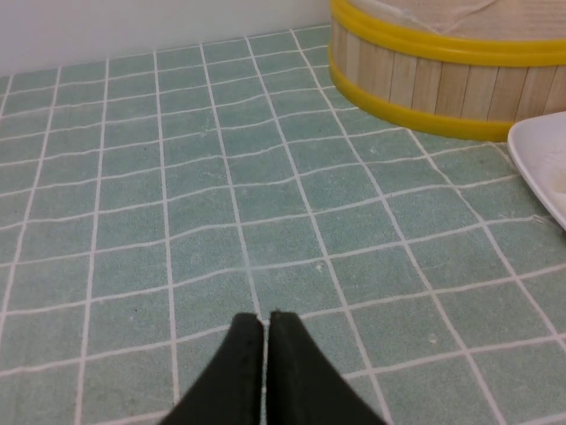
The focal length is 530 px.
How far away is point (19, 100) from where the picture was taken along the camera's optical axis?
0.476m

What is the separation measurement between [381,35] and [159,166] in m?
0.188

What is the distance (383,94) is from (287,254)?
171 mm

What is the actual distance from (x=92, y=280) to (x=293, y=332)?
23.4 centimetres

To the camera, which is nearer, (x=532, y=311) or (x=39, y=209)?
(x=532, y=311)

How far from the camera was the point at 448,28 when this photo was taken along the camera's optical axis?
1.260 feet

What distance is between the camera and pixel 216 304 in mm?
293

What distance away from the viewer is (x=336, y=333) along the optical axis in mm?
278

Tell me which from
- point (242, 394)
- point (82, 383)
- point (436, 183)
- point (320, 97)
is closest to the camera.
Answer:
point (242, 394)

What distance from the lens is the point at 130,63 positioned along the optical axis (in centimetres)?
52.4

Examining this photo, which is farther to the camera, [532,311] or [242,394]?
[532,311]

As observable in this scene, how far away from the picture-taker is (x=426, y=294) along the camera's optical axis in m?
0.297

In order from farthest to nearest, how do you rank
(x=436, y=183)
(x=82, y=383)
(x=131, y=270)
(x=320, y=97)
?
(x=320, y=97), (x=436, y=183), (x=131, y=270), (x=82, y=383)

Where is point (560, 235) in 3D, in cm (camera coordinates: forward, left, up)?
(32.9, -16.5, -1.4)

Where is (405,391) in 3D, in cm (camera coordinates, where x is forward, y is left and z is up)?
(25.3, -5.7, -8.4)

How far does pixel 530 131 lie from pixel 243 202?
0.200 m

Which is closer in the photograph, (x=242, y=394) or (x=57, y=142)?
(x=242, y=394)

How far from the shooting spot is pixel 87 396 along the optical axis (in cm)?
25.2

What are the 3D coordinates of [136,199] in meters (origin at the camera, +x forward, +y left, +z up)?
(0.363, 0.101, 0.009)

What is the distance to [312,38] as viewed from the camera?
1.821 ft

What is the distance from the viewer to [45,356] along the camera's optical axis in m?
0.268

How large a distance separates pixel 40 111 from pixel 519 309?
0.403m

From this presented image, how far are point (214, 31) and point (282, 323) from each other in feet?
1.662
